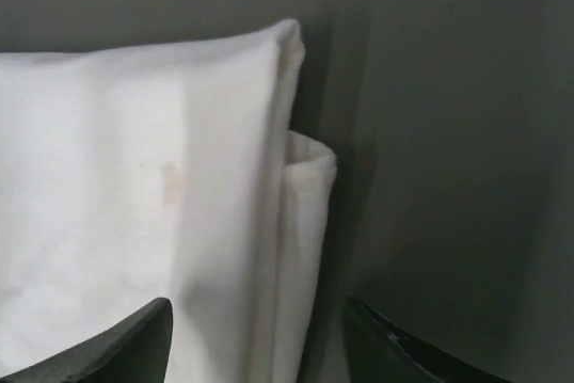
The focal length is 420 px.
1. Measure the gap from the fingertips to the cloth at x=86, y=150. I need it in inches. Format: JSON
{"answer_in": 4.0}
